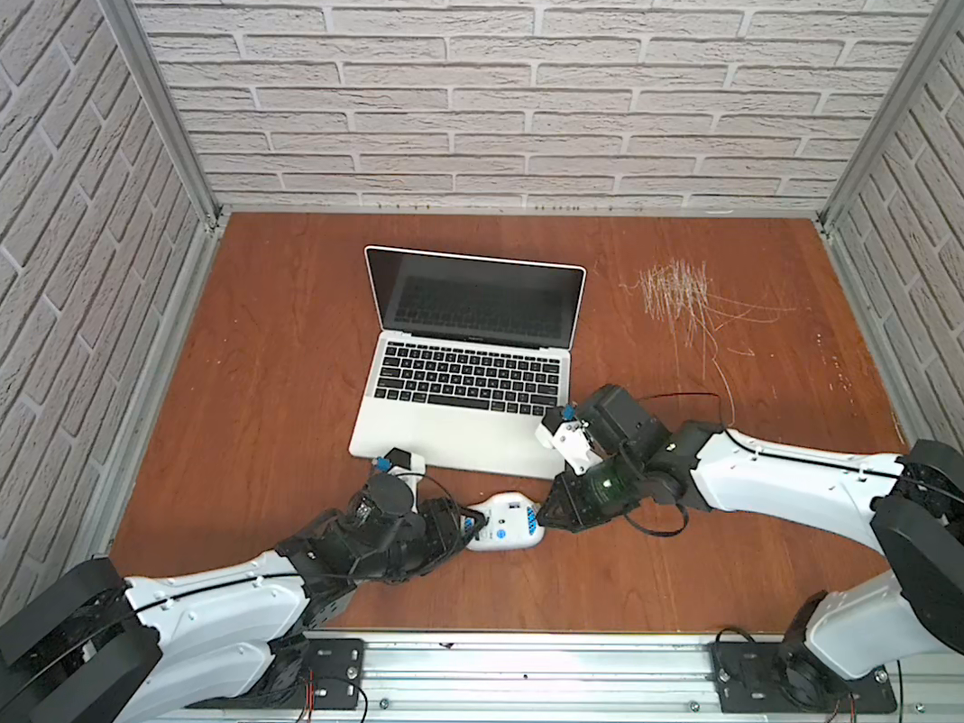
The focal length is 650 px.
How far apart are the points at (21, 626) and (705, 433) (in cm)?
58.1
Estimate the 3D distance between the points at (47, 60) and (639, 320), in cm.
91.3
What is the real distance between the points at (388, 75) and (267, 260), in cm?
39.4
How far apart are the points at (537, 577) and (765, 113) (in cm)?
82.0
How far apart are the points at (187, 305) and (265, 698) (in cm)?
67.8
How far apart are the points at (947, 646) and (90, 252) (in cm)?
102.7
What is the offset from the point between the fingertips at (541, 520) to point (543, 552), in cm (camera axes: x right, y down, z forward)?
0.3, 4.4, 0.7
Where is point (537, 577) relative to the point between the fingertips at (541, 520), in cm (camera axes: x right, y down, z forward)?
-0.5, 6.9, -0.9
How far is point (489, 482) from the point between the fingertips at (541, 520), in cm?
9.9
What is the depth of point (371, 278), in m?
0.939
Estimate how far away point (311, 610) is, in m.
0.629
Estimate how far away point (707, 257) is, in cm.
117.4
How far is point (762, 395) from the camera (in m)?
0.996
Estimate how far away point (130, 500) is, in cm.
89.8
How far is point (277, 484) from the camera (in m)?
0.906
